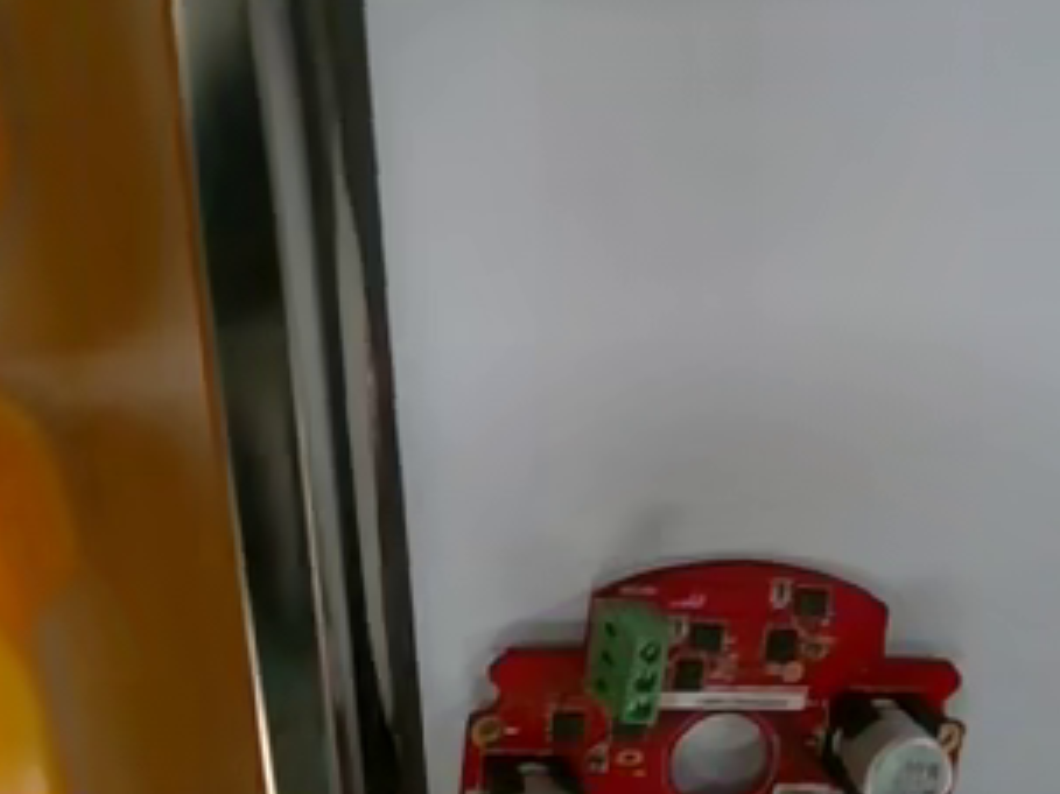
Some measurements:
Operator: Teleop here, how wide is the green block so I can set the jaws? In mm, please.
Robot: 13 millimetres, roughly.
Operator: Range to the green block? In mm, please.
Robot: I'd estimate 230 millimetres.
Operator: Looking at this picture, how long is the green block? In mm, please.
Robot: Roughly 21 millimetres at its longest.
